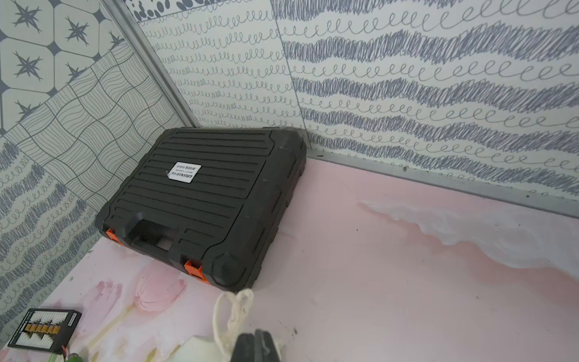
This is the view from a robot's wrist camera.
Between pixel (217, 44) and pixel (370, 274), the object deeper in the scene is pixel (217, 44).
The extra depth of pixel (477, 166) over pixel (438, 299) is 0.081 m.
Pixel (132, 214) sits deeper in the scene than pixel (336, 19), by 0.098 m.
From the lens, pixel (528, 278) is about 0.322 m away.
